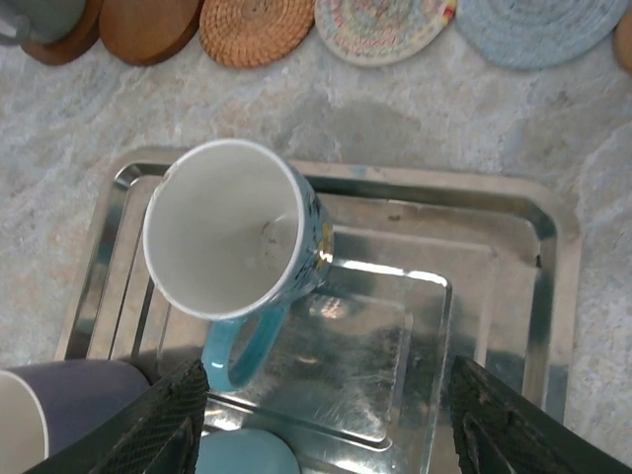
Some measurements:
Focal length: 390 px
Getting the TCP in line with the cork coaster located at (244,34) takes 6.7 cm to the left and 8.5 cm up.
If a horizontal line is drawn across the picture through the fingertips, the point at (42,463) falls below it.
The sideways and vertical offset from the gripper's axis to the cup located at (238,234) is 5.7 cm to the left and 3.7 cm down.
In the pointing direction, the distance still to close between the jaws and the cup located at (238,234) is 15.9 cm.
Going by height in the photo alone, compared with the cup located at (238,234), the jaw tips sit lower.
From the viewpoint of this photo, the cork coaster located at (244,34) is 31.4 cm away.
